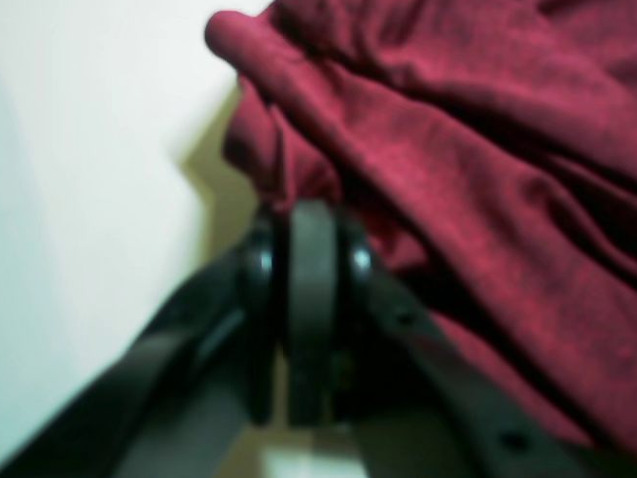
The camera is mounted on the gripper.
the spot at pixel 8,385 observed depth: 14.6 centimeters
3D distance between the spot at pixel 540,172 and the spot at pixel 36,104: 15.8 centimeters
camera depth of the spot at pixel 183,193: 16.0 centimeters
